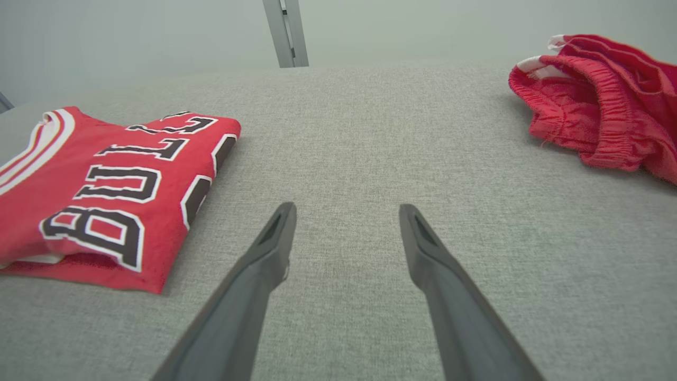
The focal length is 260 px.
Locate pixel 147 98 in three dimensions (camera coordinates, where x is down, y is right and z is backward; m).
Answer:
(-0.126, -0.266, -0.360)

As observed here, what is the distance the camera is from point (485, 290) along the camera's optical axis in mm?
132

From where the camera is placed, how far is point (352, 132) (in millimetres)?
233

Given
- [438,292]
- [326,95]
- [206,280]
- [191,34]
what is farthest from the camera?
[191,34]

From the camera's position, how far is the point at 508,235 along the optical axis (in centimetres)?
15.1

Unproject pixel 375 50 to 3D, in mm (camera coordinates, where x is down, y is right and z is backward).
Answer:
(-341, 96, -637)

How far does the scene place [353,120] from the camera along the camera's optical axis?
0.805 feet

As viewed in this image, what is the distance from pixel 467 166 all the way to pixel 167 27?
790 mm

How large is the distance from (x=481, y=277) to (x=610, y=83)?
0.159 m

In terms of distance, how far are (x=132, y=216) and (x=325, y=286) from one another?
117 millimetres

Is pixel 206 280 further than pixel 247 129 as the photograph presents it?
No

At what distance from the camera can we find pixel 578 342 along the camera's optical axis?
0.112 metres

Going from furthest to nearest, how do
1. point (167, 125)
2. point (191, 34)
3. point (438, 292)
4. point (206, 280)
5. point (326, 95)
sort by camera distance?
1. point (191, 34)
2. point (326, 95)
3. point (167, 125)
4. point (206, 280)
5. point (438, 292)

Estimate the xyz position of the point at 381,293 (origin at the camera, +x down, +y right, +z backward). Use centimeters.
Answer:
(5.6, 2.4, -13.7)

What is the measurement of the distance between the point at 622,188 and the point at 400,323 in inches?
7.09

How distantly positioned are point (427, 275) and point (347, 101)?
0.229m

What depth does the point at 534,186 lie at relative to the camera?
173 mm

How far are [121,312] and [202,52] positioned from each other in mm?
718

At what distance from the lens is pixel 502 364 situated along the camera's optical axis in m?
0.053

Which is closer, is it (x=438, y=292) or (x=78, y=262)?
(x=438, y=292)

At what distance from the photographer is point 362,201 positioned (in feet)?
0.583

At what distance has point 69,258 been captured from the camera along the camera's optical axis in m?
0.160

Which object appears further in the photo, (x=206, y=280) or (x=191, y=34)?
(x=191, y=34)
